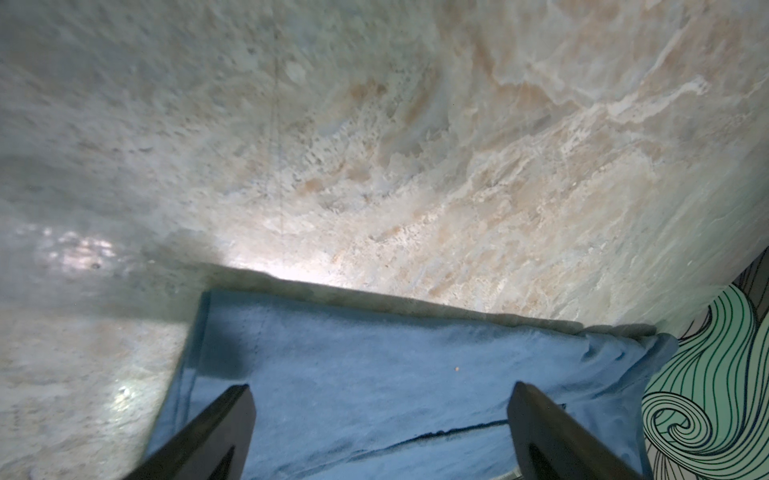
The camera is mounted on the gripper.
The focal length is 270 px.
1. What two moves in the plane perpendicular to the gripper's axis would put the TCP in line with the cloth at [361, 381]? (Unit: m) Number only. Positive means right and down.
-0.010, 0.043
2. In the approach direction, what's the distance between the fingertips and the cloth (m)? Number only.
0.038
